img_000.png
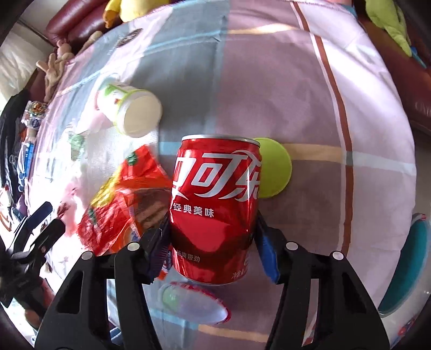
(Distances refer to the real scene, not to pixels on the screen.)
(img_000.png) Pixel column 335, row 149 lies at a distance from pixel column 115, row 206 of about 240 mm.
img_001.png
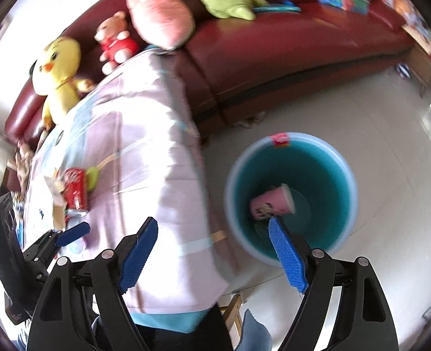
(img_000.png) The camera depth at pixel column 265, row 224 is 96 mm.
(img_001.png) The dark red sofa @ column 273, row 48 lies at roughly 443 mm from the camera.
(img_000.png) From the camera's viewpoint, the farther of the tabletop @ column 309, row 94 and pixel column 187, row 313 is the tabletop @ column 309, row 94.
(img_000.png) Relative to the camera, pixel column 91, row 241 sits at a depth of 156 mm.
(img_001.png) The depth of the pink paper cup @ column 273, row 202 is 341 mm.
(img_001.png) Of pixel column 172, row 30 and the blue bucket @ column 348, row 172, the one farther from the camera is pixel column 172, row 30.
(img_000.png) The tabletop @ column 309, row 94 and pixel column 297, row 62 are 56 mm apart.
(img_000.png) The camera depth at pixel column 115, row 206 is 159 mm.
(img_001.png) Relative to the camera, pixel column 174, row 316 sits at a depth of 179 mm.
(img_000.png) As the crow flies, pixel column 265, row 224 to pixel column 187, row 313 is 127 mm.
